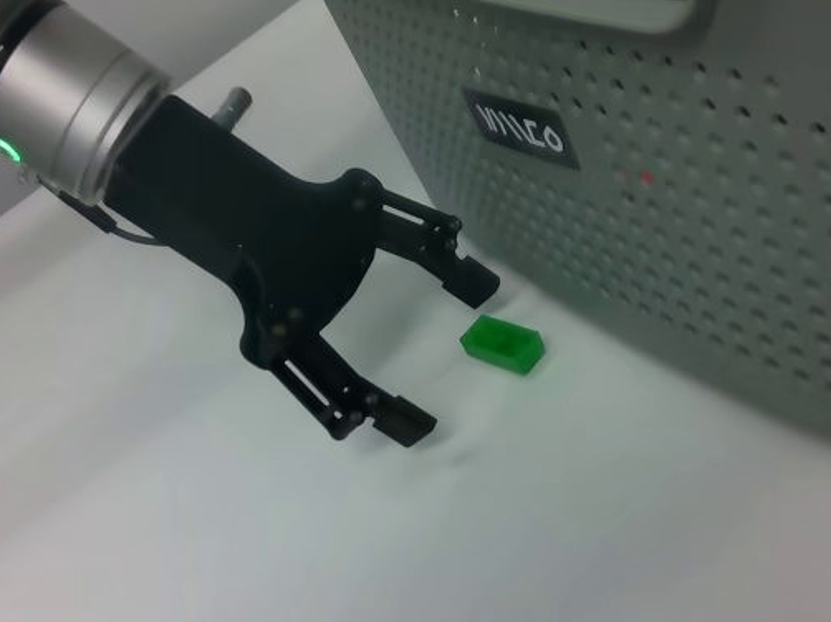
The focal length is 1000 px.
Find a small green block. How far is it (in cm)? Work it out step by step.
Position in the image: (494, 341)
Edges: (496, 364), (511, 323)
Size in pixels = sqrt((511 - 496)**2 + (364 - 323)**2) = 44 px
Real size ~ 1.8 cm
Depth = focal length * real size / size in pixels = 1000 * 1.8 / 44 = 40.9 cm
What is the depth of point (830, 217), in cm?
23.1
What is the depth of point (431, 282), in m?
0.453
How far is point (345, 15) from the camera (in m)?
0.387
